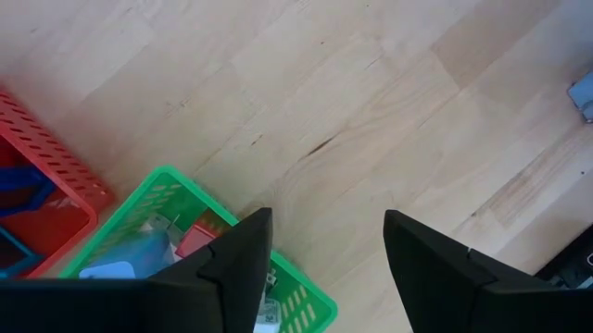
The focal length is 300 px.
<question>Which is closer: the green tray located at 167,185, the spot at 393,101?</question>
<answer>the green tray located at 167,185</answer>
<question>At what distance from the camera does the spot at 177,136 appear? I need it in millimeters.</question>
<answer>approx. 233 mm</answer>
<question>Where along the depth axis is the spot at 309,141, counting from the camera? I need it in millimeters.</question>
<answer>approx. 245 mm</answer>
